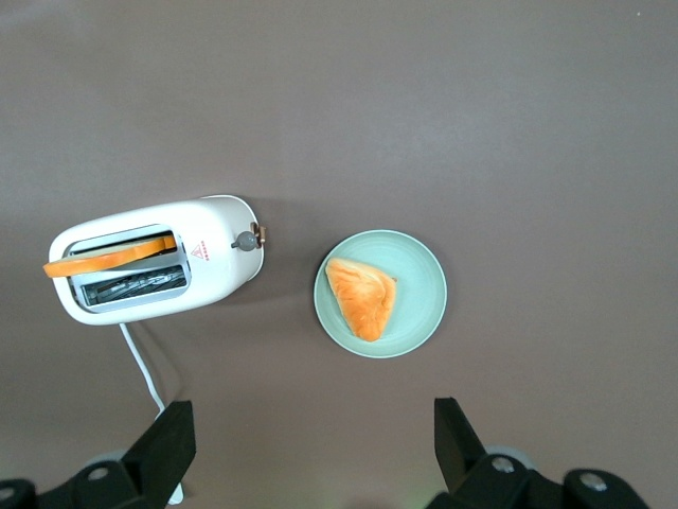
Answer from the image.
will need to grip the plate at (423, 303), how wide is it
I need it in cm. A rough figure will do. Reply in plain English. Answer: Width-wise, the plate at (423, 303) comes in at 20 cm.
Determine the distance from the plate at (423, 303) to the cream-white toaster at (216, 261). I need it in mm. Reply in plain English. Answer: distance from the plate at (423, 303) to the cream-white toaster at (216, 261) is roughly 321 mm
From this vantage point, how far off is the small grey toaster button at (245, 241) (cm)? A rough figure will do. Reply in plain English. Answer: In camera coordinates, the small grey toaster button at (245, 241) has a depth of 49 cm.
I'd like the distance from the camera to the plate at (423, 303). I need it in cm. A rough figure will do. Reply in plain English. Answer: From the lens, the plate at (423, 303) is about 63 cm away.
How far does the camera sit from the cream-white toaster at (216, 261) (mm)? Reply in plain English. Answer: In camera coordinates, the cream-white toaster at (216, 261) has a depth of 475 mm.
